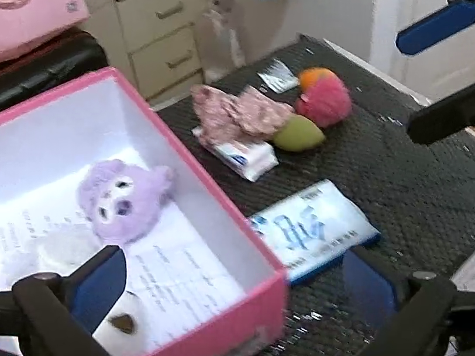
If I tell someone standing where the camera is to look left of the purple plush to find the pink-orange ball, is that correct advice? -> no
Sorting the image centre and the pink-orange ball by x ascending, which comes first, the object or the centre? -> the centre
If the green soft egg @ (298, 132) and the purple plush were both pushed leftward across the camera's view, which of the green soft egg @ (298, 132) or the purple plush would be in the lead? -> the purple plush
